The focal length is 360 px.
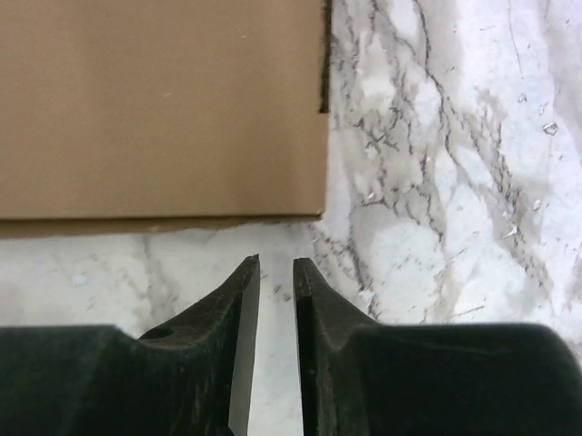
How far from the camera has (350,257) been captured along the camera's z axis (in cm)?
19.2

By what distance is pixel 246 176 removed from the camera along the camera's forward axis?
0.141m

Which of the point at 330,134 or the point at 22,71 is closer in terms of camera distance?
the point at 22,71

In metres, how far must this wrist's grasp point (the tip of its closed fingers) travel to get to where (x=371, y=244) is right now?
0.065

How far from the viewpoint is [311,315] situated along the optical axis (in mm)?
89

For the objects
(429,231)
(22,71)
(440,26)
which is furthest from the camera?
(429,231)

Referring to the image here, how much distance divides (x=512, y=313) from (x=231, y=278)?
187 millimetres

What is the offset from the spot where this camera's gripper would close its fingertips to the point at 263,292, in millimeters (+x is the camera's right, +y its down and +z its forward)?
(-9, 21, 42)

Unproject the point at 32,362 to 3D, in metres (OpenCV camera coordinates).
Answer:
(-0.024, 0.013, 0.032)

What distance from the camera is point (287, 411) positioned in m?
0.211

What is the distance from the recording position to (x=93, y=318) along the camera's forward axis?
0.182 meters

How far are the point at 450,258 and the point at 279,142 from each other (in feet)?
0.402

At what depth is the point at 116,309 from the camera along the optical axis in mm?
182

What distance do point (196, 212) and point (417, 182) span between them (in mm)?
114

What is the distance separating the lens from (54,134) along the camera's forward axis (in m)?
0.131

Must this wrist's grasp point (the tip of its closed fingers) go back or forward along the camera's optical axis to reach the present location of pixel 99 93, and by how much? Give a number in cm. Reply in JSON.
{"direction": "back", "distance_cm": 1.9}

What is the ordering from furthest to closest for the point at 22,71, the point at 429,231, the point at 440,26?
the point at 429,231
the point at 440,26
the point at 22,71

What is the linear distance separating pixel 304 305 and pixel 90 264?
0.130m

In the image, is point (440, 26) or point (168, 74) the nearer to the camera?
point (168, 74)

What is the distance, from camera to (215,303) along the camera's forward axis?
0.094 meters

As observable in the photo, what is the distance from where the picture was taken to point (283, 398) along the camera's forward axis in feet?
0.684

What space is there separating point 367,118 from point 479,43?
0.066m

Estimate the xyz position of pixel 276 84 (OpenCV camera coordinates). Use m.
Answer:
(-0.006, -0.052, 0.138)

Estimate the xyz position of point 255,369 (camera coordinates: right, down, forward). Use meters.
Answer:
(-0.021, 0.084, 0.201)

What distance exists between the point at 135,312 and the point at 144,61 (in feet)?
0.401

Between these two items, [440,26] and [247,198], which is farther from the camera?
[440,26]

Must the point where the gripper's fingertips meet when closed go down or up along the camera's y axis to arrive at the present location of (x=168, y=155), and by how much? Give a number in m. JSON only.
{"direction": "up", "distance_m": 0.043}
